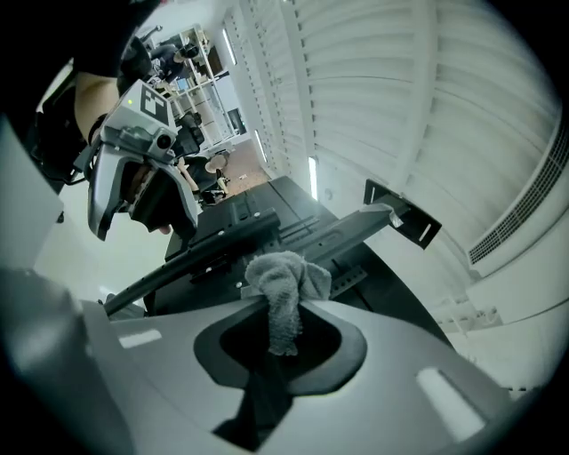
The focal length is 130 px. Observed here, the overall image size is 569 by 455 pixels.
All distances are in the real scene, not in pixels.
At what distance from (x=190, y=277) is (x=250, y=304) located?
39.1 cm

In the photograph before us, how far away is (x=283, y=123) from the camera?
9.733 feet

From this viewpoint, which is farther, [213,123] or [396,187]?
[213,123]

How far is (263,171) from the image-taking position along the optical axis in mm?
5573

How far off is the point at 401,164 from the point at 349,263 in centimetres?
128.5

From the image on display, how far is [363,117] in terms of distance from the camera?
114.7cm

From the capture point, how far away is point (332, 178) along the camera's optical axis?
235.1 centimetres

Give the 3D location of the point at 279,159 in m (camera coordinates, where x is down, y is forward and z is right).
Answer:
(-2.175, 4.075, -0.167)

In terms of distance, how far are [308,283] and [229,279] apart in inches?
8.32

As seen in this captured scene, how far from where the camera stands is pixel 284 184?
27.36 inches

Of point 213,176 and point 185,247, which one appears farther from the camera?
point 213,176

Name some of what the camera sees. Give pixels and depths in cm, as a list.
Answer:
- cloth (284, 278): 9.7 cm

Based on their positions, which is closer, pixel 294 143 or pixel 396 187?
pixel 396 187

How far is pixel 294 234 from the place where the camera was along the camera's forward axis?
389mm

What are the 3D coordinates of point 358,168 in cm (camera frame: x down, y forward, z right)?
(-81.2, 164.8, 102.8)

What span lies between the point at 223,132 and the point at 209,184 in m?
3.590

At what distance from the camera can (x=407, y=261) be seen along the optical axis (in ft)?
4.588

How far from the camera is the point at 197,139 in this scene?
1.914 meters
